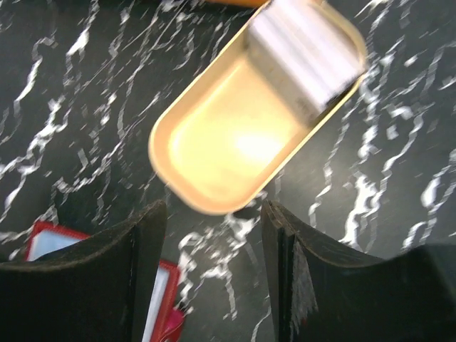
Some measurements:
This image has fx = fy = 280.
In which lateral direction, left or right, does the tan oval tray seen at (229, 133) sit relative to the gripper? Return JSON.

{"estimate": "right"}

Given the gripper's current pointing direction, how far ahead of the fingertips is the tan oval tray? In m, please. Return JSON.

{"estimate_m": 0.116}

